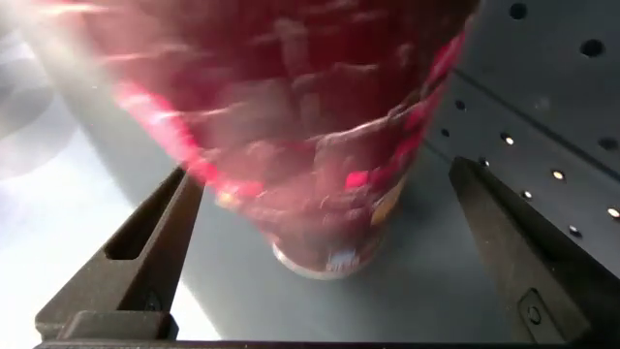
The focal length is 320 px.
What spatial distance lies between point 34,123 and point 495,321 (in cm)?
33.2

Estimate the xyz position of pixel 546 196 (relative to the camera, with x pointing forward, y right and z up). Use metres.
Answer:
(0.146, 0.110, -0.011)

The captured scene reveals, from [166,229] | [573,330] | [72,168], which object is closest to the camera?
[573,330]

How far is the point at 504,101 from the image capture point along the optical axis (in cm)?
13.1

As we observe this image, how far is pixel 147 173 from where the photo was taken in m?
0.212

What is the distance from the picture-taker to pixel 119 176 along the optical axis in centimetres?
21.3

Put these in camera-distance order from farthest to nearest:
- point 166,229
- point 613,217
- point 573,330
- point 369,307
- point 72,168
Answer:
point 72,168, point 369,307, point 613,217, point 166,229, point 573,330

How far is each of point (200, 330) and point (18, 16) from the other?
0.339 meters

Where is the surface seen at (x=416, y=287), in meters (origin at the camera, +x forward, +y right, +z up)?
(0.167, 0.057, -0.060)

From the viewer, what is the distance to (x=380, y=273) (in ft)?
0.565

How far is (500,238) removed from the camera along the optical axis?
3.54 inches

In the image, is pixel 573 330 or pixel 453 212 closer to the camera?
pixel 573 330

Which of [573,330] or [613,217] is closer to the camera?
[573,330]

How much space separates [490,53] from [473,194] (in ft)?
0.191

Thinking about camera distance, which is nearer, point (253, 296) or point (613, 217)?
point (613, 217)

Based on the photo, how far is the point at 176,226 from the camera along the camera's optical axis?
93 millimetres

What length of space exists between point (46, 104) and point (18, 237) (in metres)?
0.109

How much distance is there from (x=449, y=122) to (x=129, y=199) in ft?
0.653

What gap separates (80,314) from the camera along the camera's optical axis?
0.199ft

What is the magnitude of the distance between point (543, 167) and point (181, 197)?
0.482ft

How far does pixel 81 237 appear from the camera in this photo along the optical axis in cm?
19.5

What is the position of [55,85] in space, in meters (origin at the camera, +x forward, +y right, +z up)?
(0.255, -0.205, 0.071)

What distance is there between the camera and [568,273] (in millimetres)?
71
